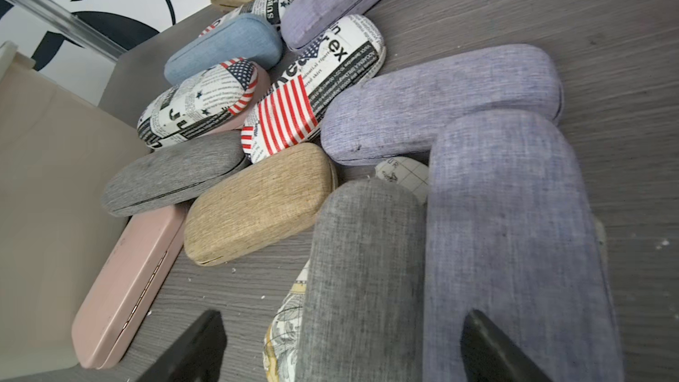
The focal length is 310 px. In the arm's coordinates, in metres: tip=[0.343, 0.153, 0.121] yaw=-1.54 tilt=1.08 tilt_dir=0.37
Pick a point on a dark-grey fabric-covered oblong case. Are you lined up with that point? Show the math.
Dark-grey fabric-covered oblong case: pixel (362, 289)
Going straight down, the gripper lands at: (410, 328)
Gap right in the picture ≈ -0.018 m
Gap up in the picture ≈ 0.014 m
Picture right, in the arm's axes = (cos(yaw), sin(yaw)) = (cos(-1.54), sin(-1.54)) = (0.031, -1.000)
Picture up, in the arm's axes = (-sin(yaw), cos(yaw)) = (1.000, 0.031)
Move = gap right × picture right + gap up × picture up = -0.018 × (0.031, -1.000) + 0.014 × (1.000, 0.031) = (0.013, 0.018) m
Target = tip + move = (0.343, 0.153) + (0.013, 0.018) = (0.356, 0.171) m
Length of the move = √(0.013² + 0.018²) = 0.022 m
Lined up (within 0.02 m)? 0.022 ≥ 0.02, so no
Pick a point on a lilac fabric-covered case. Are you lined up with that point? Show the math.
Lilac fabric-covered case: pixel (517, 251)
Going straight down, the gripper lands at: (410, 328)
Gap right in the picture ≈ 0.048 m
Gap up in the picture ≈ 0.023 m
Picture right, in the arm's axes = (cos(yaw), sin(yaw)) = (cos(-1.54), sin(-1.54)) = (0.031, -1.000)
Picture up, in the arm's axes = (-sin(yaw), cos(yaw)) = (1.000, 0.031)
Move = gap right × picture right + gap up × picture up = 0.048 × (0.031, -1.000) + 0.023 × (1.000, 0.031) = (0.024, -0.047) m
Target = tip + move = (0.343, 0.153) + (0.024, -0.047) = (0.367, 0.106) m
Length of the move = √(0.024² + (-0.047)²) = 0.053 m
Lined up (within 0.02 m)? 0.053 ≥ 0.02, so no
